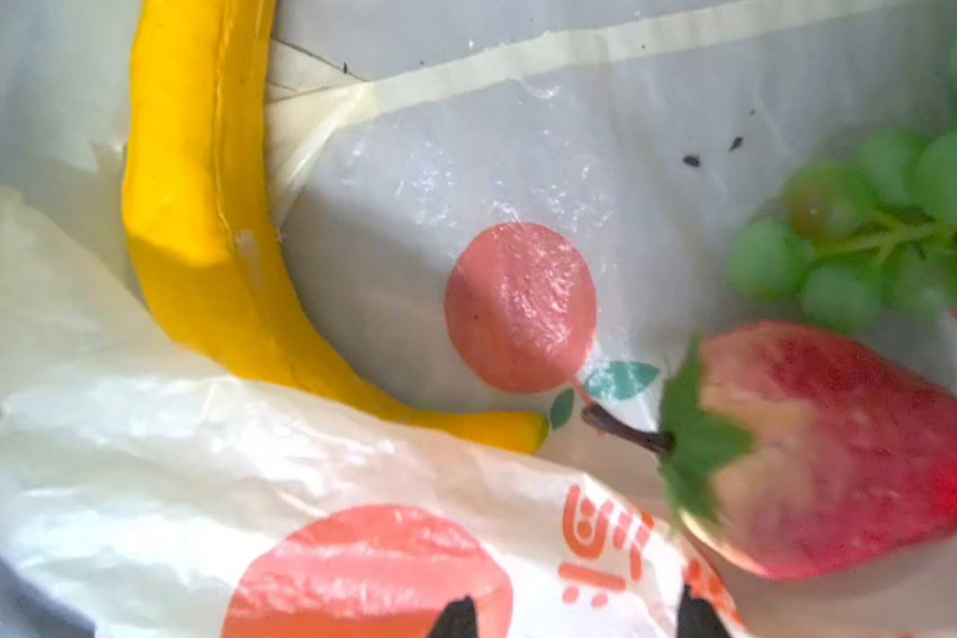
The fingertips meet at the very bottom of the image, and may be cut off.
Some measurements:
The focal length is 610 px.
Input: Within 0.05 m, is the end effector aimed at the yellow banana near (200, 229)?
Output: no
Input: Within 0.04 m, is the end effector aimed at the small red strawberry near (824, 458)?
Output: no
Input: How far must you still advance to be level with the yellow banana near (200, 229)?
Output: 0.071 m
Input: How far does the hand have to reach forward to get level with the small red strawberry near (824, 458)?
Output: 0.028 m
